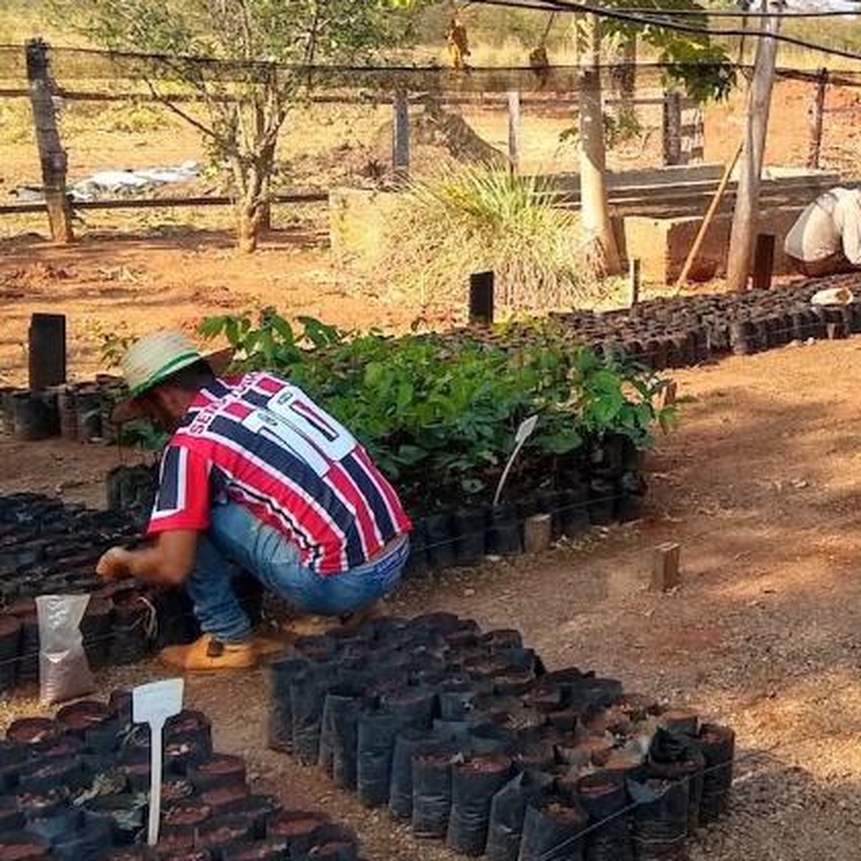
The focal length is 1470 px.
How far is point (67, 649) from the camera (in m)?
4.027
